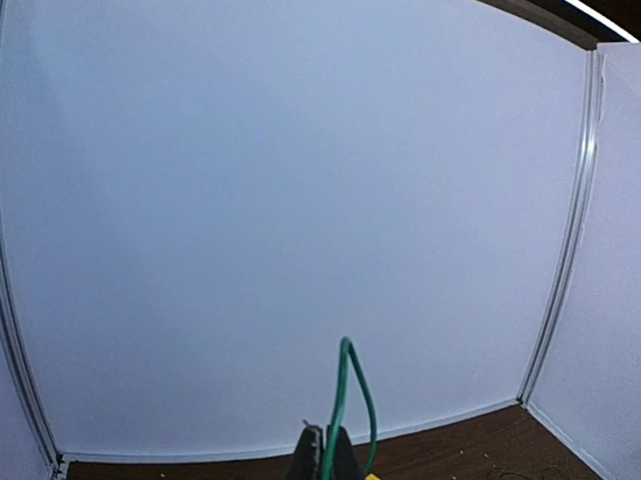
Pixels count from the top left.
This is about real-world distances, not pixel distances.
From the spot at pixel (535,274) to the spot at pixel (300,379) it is 60.0 centimetres.
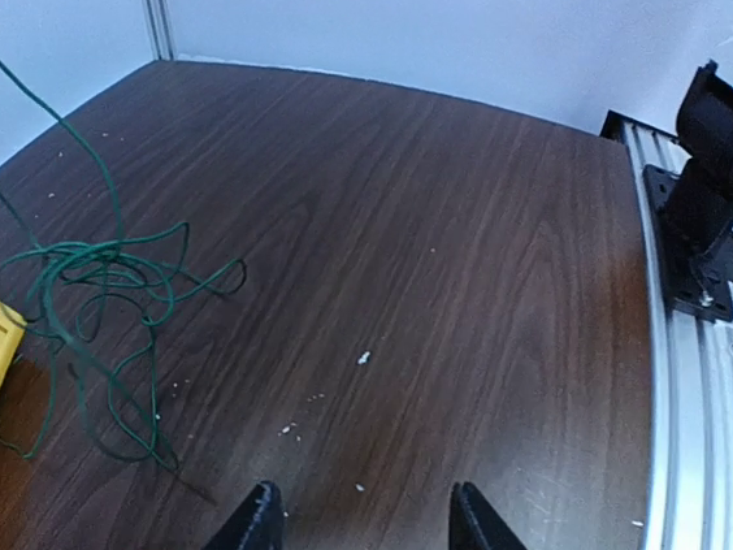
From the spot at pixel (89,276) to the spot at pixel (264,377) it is 17.1 centimetres.
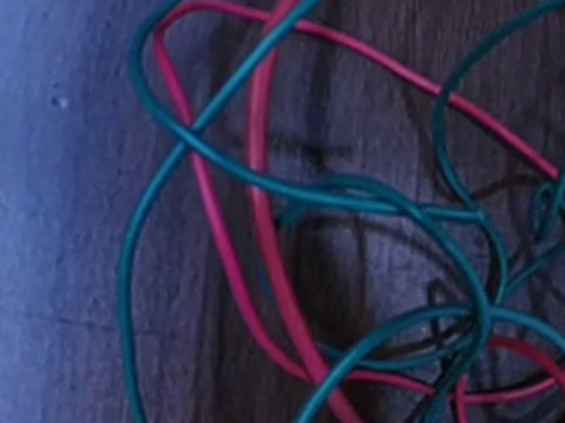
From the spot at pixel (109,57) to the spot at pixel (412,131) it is 6.0 centimetres.
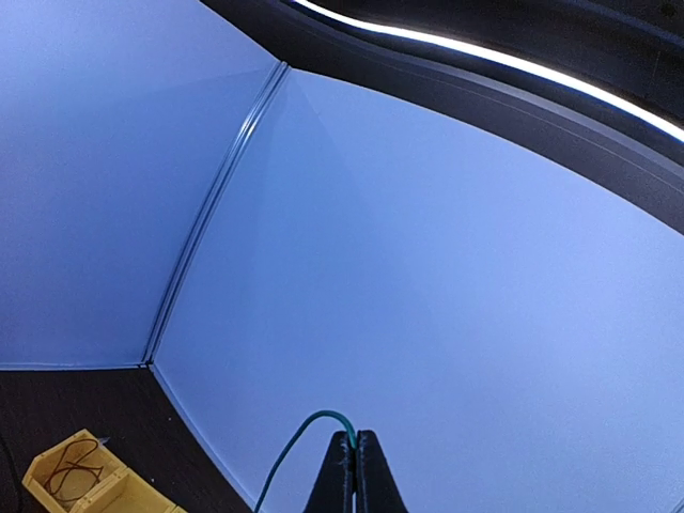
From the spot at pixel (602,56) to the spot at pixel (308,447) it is 248.2 centimetres.
